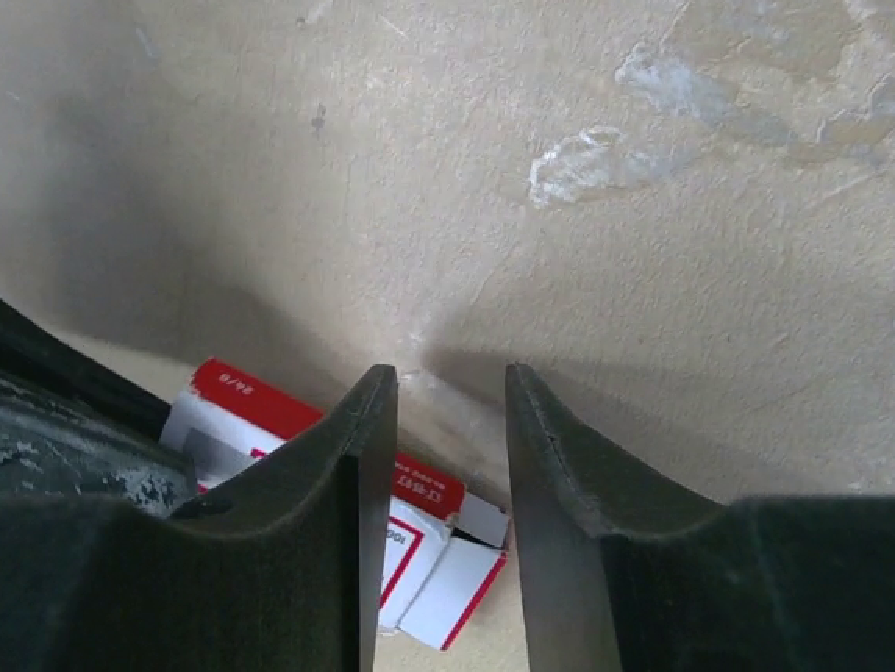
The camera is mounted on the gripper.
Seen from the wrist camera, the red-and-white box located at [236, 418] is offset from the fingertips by 4.7 centimeters left.
